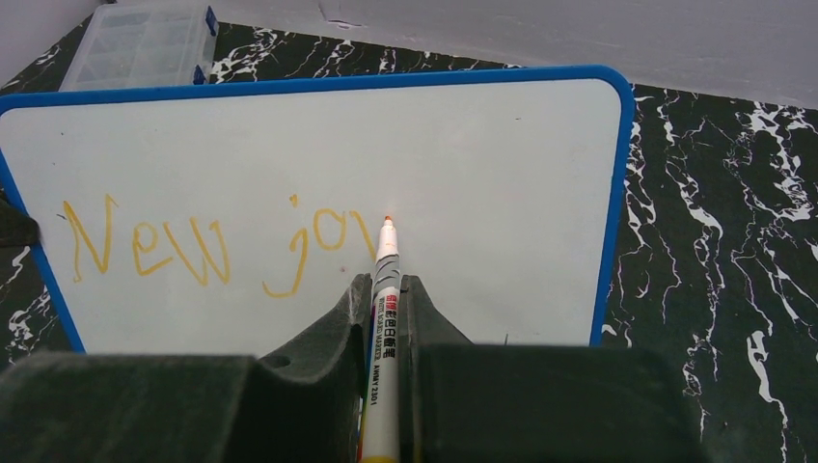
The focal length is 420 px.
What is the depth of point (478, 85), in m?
0.185
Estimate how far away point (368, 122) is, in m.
0.189
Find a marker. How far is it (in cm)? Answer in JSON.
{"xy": [379, 444], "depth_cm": 7.8}
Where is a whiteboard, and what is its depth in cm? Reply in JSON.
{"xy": [226, 187], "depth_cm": 19.8}
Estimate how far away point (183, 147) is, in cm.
19.0
